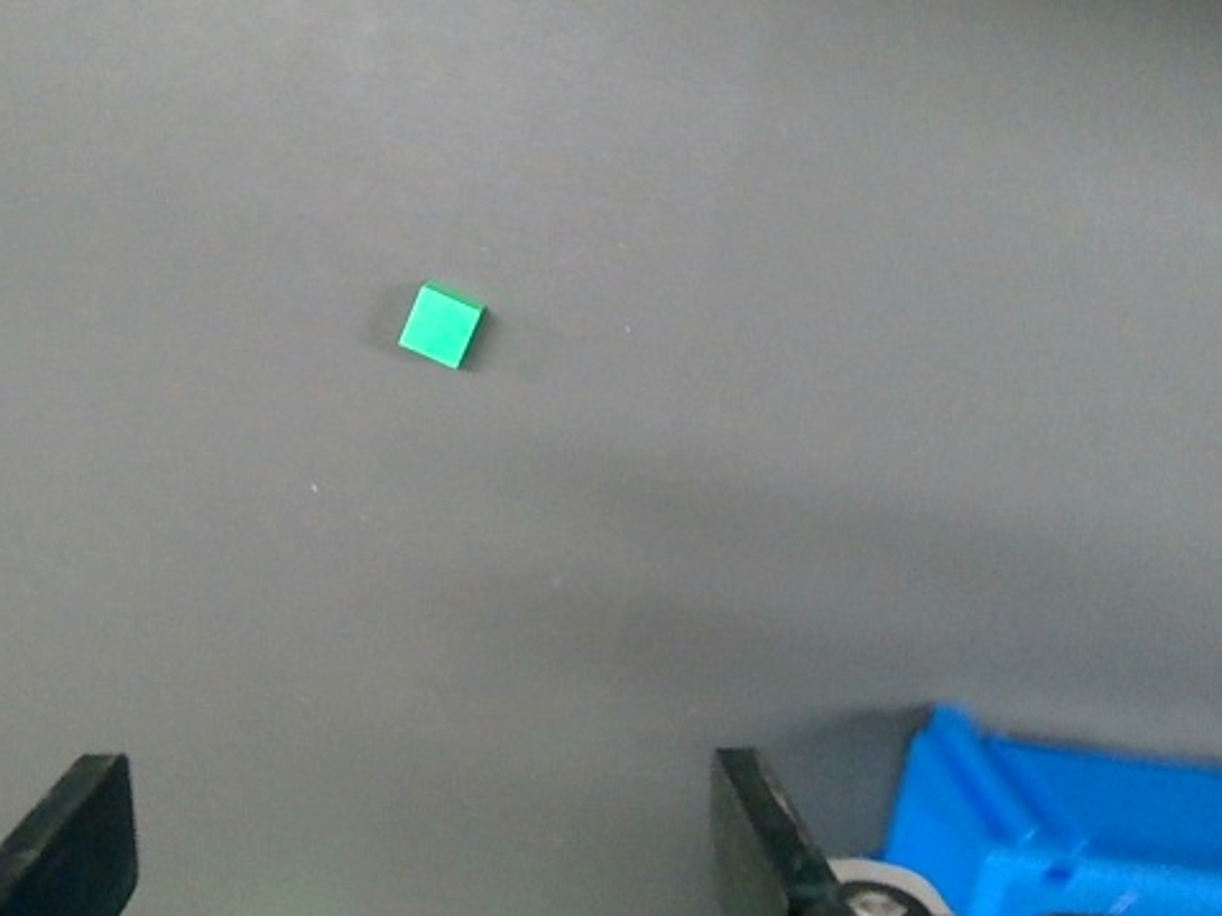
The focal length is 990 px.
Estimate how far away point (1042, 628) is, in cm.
59.4
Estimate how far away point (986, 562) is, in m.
0.587
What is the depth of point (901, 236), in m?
0.546
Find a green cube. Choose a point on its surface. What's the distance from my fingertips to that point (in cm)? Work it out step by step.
Where the fingertips would meet: at (425, 816), depth ≈ 16.4 cm
Green cube: at (442, 322), depth ≈ 55.6 cm
Ahead = object depth − fingertip depth = 55.6 − 16.4 = 39.2 cm
Right of the fingertips ≈ -1.5 cm
Down from the fingertips ≈ -12.9 cm
Straight-line distance = √(ahead² + right² + down²) = √(39.2² + (-1.5)² + (-12.9)²) = 41.3 cm
